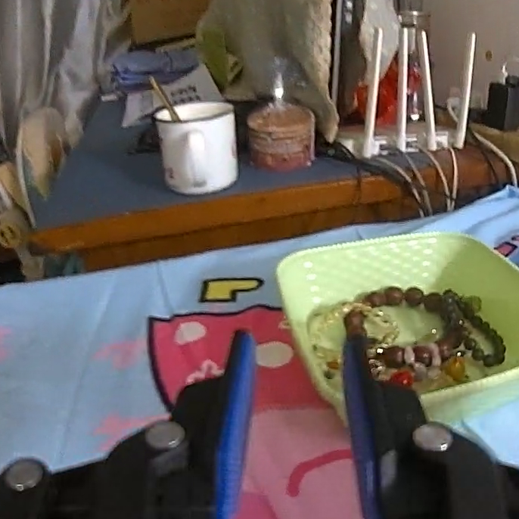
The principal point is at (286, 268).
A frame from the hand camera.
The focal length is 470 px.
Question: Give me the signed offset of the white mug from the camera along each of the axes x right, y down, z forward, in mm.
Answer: (-105, -98, 470)

